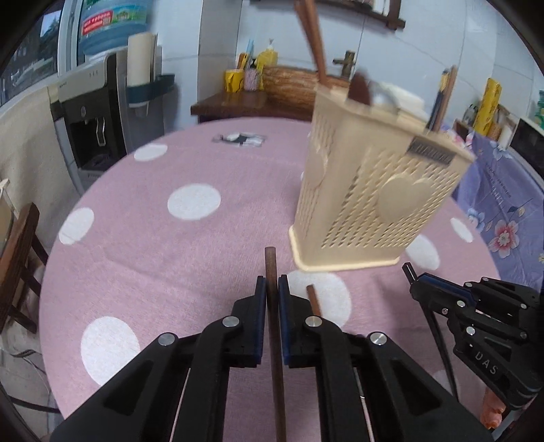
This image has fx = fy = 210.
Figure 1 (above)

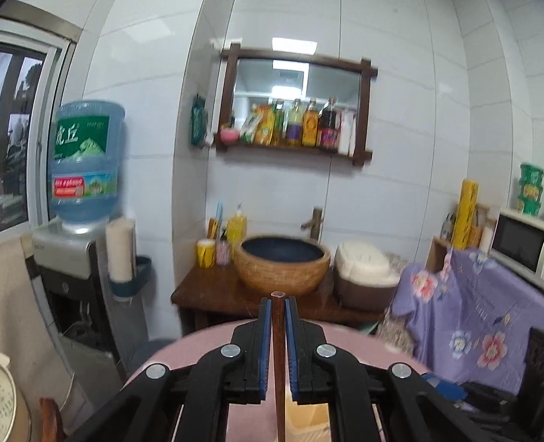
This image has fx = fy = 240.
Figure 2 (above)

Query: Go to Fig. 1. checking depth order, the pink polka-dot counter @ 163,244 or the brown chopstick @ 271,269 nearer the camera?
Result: The brown chopstick
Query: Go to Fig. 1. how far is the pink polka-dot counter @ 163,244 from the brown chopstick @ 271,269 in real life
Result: 136 mm
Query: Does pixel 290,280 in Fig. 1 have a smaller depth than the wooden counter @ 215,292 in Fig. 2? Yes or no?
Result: Yes
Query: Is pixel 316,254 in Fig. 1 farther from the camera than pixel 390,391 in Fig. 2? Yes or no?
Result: Yes
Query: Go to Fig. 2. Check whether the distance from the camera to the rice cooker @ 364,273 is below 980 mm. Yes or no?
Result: Yes
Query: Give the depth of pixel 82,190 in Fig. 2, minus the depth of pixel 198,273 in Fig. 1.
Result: 367 mm
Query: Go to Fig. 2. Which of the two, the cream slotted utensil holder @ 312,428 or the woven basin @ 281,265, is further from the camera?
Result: The woven basin
